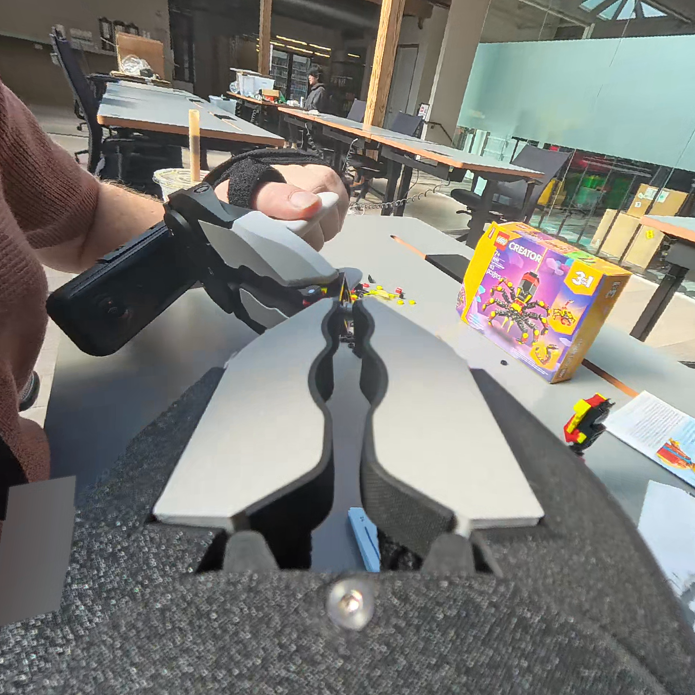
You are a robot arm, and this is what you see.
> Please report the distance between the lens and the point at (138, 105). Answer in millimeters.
2125
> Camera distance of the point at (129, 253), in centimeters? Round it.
24
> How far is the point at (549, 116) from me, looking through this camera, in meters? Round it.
4.13
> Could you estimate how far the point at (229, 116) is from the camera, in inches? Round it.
96
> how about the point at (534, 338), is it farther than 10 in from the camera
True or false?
True.
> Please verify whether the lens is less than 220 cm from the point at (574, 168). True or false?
False.
